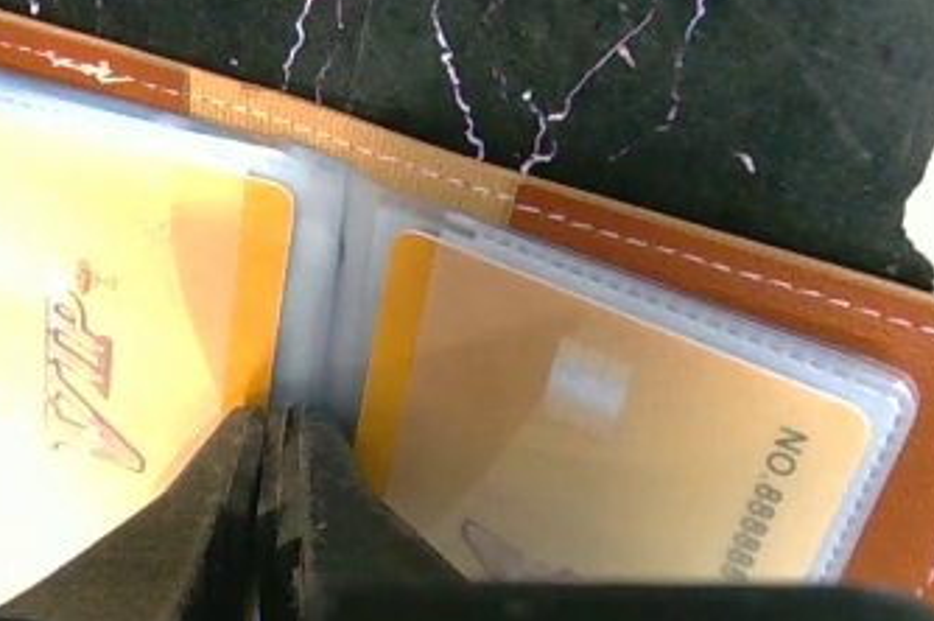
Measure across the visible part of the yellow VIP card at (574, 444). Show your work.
Real size ≈ 5.4 cm
Opposite edges: (367, 380), (837, 526)
Size in pixels = √((837 − 367)² + (526 − 380)²) = 492 px
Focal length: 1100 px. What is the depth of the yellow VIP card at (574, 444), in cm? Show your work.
Distance = focal length × real size / size in pixels = 1100 × 5.4 / 492 = 12.1 cm
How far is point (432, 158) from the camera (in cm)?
12.4
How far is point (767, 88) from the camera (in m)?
0.109
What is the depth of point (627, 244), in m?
0.116
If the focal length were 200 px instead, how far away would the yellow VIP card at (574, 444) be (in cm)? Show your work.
Distance = focal length × real size / size in pixels = 200 × 5.4 / 492 = 2.2 cm
